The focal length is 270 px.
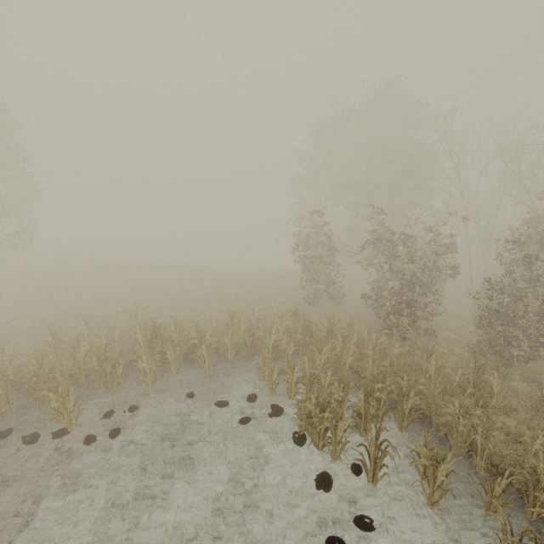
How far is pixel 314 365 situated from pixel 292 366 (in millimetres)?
1029

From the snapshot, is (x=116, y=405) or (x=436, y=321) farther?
(x=436, y=321)

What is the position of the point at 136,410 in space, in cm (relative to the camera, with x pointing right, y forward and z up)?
(-432, 866, -440)

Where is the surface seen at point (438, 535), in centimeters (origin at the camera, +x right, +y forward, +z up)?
(345, 565, -546)

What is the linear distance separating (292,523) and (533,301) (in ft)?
31.5

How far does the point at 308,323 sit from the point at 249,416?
175 inches

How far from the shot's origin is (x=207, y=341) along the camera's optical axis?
33.7 feet

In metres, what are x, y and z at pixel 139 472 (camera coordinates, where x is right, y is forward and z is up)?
(-3.33, 6.86, -5.05)

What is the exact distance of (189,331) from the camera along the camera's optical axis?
11.6 m

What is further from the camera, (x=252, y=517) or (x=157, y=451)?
(x=157, y=451)

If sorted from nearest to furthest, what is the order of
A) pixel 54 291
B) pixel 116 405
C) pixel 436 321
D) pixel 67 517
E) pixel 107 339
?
pixel 67 517
pixel 116 405
pixel 107 339
pixel 436 321
pixel 54 291

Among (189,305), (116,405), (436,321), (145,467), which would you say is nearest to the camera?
(145,467)

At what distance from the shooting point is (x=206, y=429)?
321 inches

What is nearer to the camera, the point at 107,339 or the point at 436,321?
the point at 107,339

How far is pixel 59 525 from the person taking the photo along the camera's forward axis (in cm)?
570

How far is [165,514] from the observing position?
596 cm

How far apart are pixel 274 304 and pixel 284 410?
27.3 ft

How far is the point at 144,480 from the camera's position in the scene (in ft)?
21.8

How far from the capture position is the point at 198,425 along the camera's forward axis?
830cm

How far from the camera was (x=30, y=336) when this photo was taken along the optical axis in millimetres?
12266

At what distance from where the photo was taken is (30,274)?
2348 cm

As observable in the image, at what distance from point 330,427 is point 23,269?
31.1 meters
